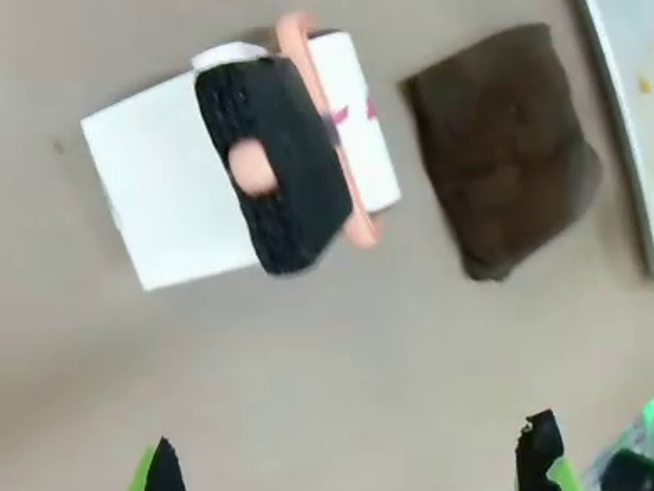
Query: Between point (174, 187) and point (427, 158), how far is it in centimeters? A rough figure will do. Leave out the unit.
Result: 19
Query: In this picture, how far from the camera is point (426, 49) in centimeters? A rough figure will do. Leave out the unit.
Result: 42
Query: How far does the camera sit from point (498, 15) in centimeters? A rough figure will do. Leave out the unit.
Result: 46
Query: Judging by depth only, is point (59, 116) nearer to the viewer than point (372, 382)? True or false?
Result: true
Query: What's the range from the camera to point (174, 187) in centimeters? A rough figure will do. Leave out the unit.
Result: 31
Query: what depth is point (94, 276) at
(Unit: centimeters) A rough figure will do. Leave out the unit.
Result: 33
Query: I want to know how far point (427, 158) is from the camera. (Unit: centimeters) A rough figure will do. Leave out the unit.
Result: 43
